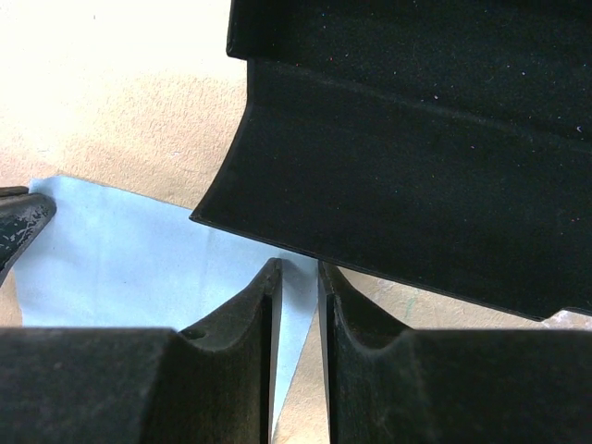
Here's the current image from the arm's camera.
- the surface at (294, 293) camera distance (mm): 158
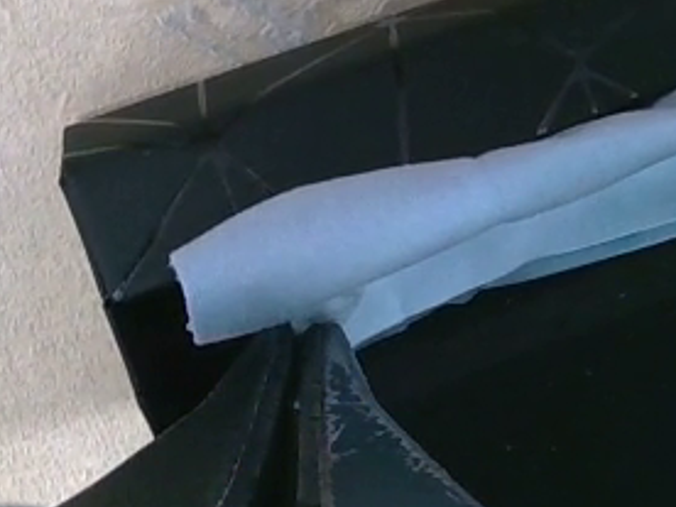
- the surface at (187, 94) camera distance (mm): 145
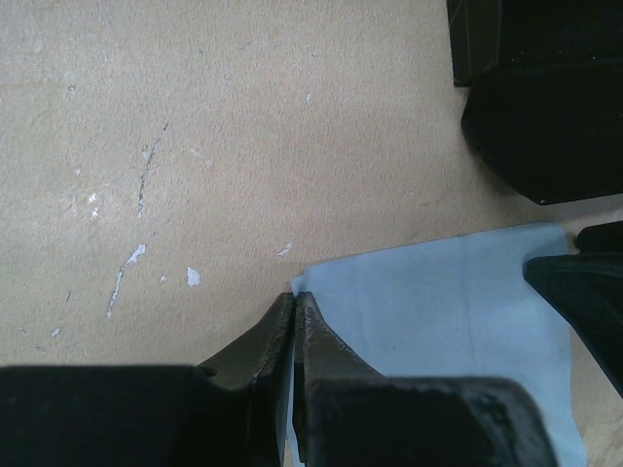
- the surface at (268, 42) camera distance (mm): 140
